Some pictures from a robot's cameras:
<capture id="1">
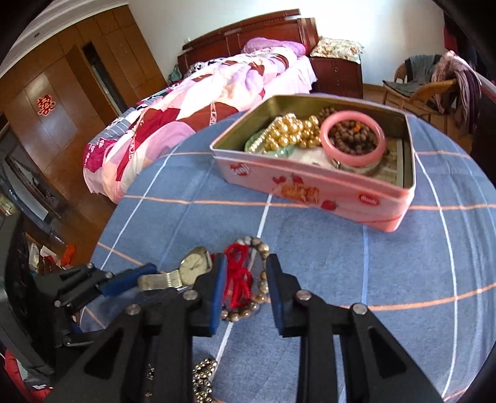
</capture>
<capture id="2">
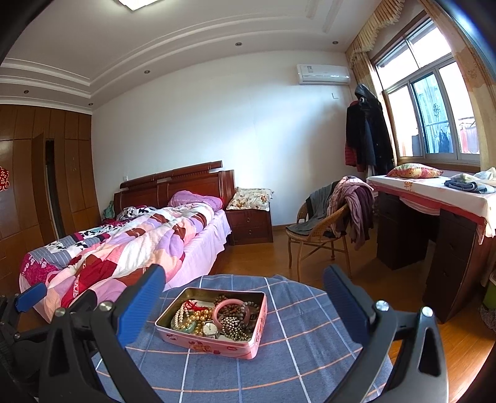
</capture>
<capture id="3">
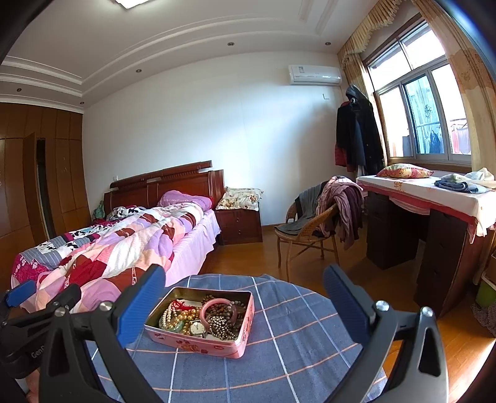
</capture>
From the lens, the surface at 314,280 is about 138 cm away.
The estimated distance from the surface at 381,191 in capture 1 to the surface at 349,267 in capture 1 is 6 cm.
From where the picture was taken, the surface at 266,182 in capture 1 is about 18 cm away.
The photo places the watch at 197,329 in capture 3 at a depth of 32 cm.
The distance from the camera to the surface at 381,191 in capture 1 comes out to 10 cm.
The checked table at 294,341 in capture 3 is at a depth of 27 cm.
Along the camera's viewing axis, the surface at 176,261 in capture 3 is 112 cm out.
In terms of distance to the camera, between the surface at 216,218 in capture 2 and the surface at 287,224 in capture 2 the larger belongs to the surface at 287,224 in capture 2.
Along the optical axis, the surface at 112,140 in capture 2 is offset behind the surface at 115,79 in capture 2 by 71 cm.
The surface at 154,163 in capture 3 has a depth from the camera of 263 cm.
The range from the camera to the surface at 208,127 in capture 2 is 252 cm.
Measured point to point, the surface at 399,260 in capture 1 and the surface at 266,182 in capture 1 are 14 cm apart.
